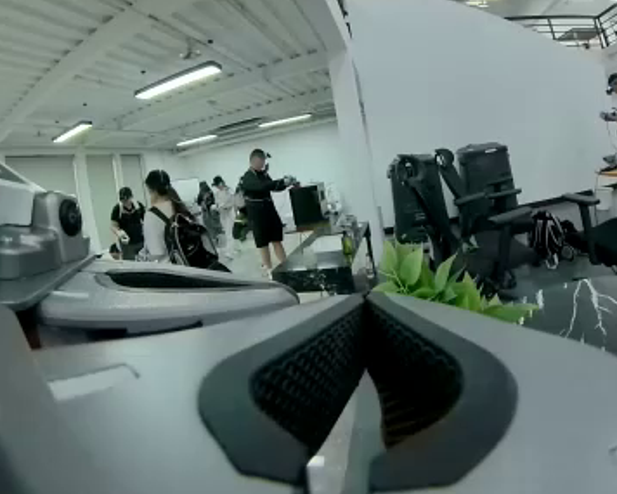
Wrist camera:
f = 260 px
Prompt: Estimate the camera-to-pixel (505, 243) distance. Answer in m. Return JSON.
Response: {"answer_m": 1.11}

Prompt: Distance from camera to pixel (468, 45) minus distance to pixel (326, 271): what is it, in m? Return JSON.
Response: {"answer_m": 0.79}

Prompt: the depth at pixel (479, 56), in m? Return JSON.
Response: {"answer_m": 2.33}

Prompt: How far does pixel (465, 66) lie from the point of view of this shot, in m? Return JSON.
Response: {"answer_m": 2.42}

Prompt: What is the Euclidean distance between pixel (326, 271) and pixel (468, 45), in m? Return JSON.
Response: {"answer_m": 3.46}

